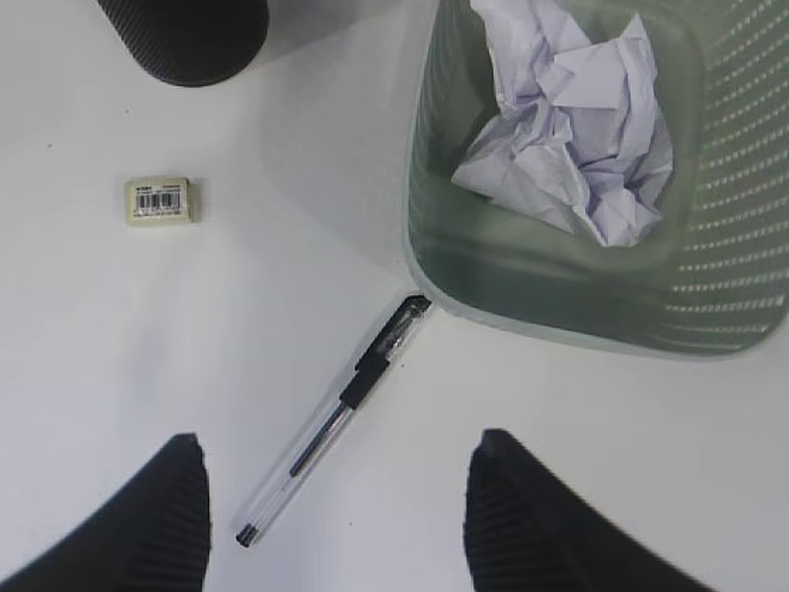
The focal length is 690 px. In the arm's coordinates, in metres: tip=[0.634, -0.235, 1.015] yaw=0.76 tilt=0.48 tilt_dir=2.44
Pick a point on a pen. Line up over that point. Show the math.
Pen: pixel (372, 368)
Spot straight below the gripper: (350, 379)
Error right in the picture ≈ 0.011 m
Error up in the picture ≈ 0.006 m
Picture right, in the arm's axes = (cos(yaw), sin(yaw)) = (cos(0.76), sin(0.76)) = (0.725, 0.689)
Picture up, in the arm's axes = (-sin(yaw), cos(yaw)) = (-0.689, 0.725)
Move = error right · picture right + error up · picture up = 0.011 · (0.725, 0.689) + 0.006 · (-0.689, 0.725) = (0.004, 0.012) m
Goal = tip + move = (0.634, -0.235) + (0.004, 0.012) = (0.638, -0.223) m
Distance to move = √(0.004² + 0.012²) = 0.013 m
Lined up before the move (within 0.02 m)? 0.013 < 0.02, so yes
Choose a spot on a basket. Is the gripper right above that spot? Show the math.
Basket: pixel (549, 298)
Spot straight below the gripper: (350, 379)
Error right in the picture ≈ 0.100 m
Error up in the picture ≈ 0.040 m
Picture right, in the arm's axes = (cos(yaw), sin(yaw)) = (cos(0.76), sin(0.76)) = (0.725, 0.689)
Picture up, in the arm's axes = (-sin(yaw), cos(yaw)) = (-0.689, 0.725)
Move = error right · picture right + error up · picture up = 0.100 · (0.725, 0.689) + 0.040 · (-0.689, 0.725) = (0.045, 0.098) m
Goal = tip + move = (0.634, -0.235) + (0.045, 0.098) = (0.679, -0.137) m
Distance to move = √(0.045² + 0.098²) = 0.108 m
Lined up (within 0.02 m)? 0.108 ≥ 0.02, so no
